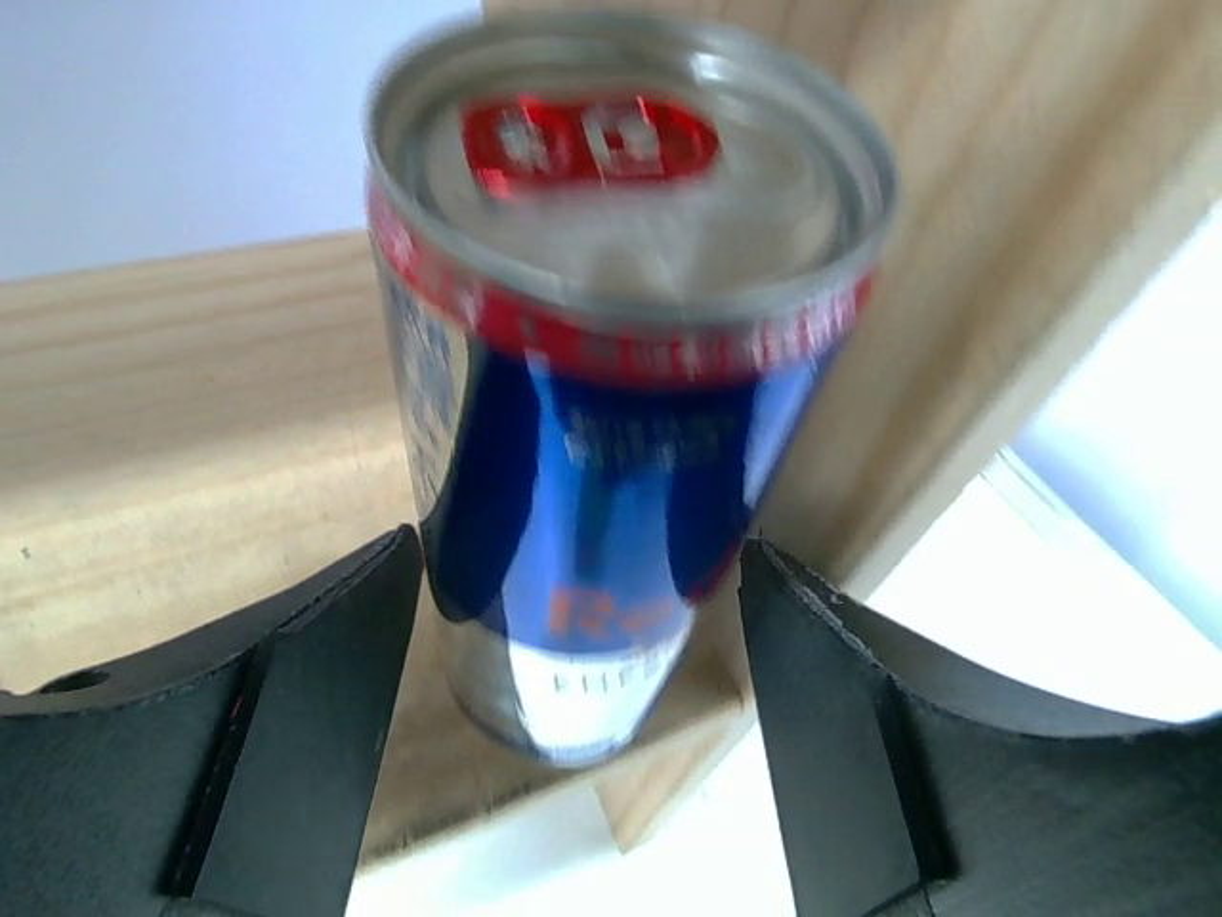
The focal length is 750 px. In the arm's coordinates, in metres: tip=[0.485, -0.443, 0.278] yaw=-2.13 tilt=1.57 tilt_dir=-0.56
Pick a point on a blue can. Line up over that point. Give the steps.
Blue can: at (652, 367)
Spot straight below the gripper: (578, 552)
Offset right in the picture ≈ -0.001 m
Offset up in the picture ≈ -0.030 m (as if seen from straight overhead; perspective puts the point's pixel above the landing spot)
Picture right, in the arm's axes = (cos(yaw), sin(yaw)) = (cos(-2.13), sin(-2.13)) = (-0.531, -0.848)
Picture up, in the arm's axes = (-sin(yaw), cos(yaw)) = (0.848, -0.531)
Move = offset right × picture right + offset up × picture up = -0.001 × (-0.531, -0.848) + (-0.030) × (0.848, -0.531) = (-0.025, 0.017) m
New position = tip + move = (0.485, -0.443) + (-0.025, 0.017) = (0.460, -0.426) m
Distance to move = √((-0.025)² + 0.017²) = 0.030 m
Lined up already (within 0.02 m)? 0.030 ≥ 0.02, so no
